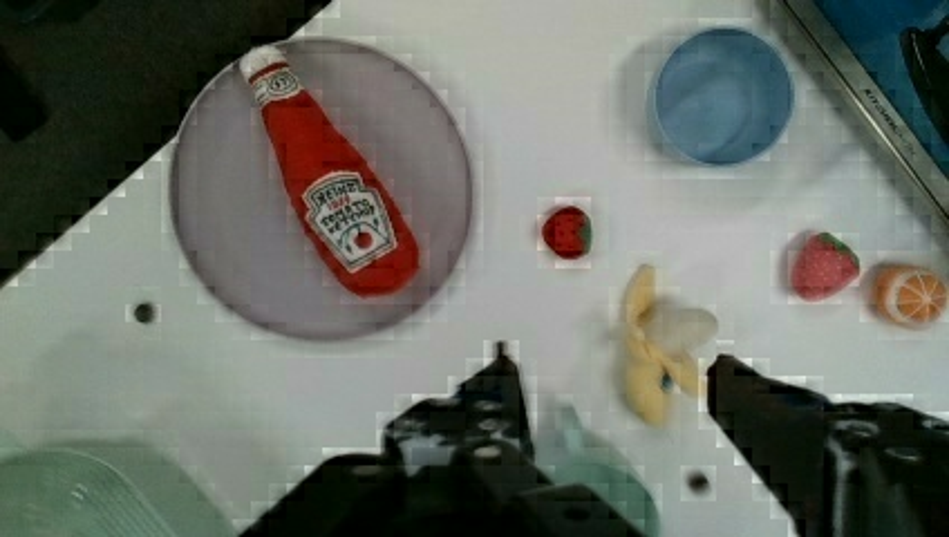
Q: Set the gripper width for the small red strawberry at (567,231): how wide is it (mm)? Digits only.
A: 40
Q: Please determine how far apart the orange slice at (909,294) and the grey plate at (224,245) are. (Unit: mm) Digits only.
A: 576
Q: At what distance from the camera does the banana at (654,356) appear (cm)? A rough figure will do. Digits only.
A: 58
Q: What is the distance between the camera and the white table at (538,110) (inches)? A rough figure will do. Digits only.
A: 23
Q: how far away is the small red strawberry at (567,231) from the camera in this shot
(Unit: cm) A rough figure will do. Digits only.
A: 59
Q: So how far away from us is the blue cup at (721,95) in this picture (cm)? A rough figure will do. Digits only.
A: 59
